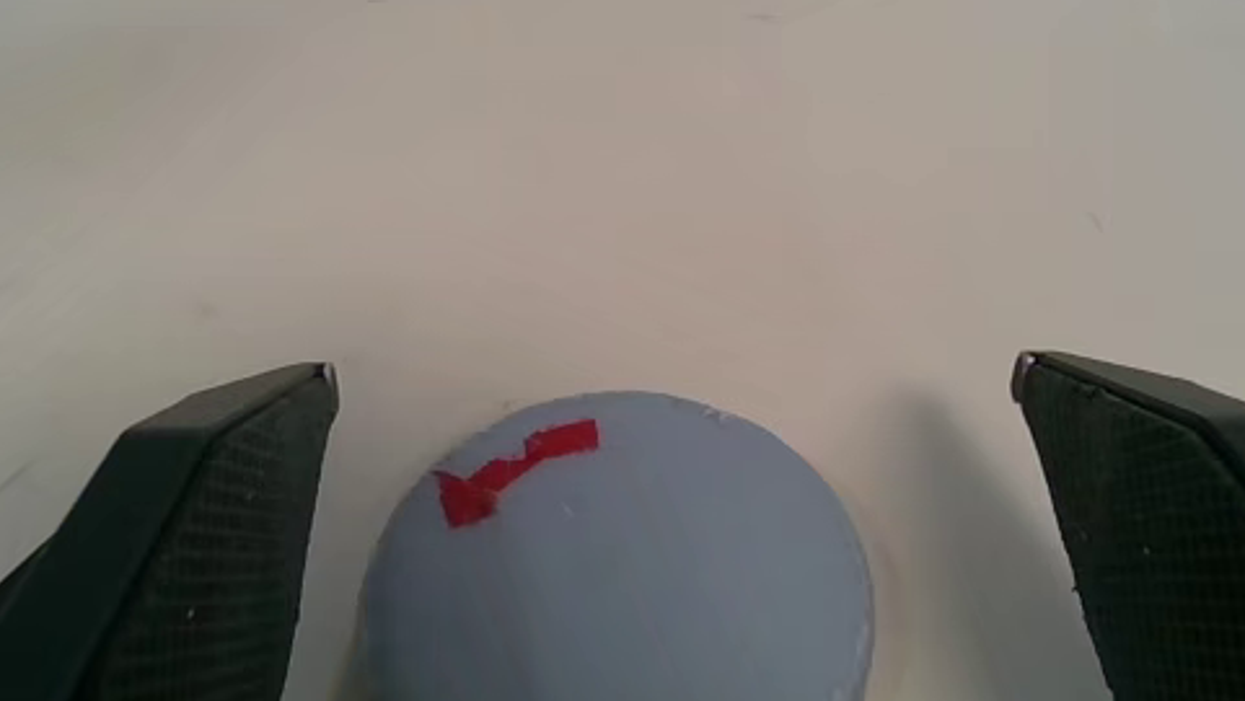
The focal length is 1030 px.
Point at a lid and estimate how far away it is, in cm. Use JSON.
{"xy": [617, 632], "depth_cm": 8.2}
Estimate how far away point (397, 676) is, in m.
0.08
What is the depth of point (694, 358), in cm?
12.6
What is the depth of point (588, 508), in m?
0.09
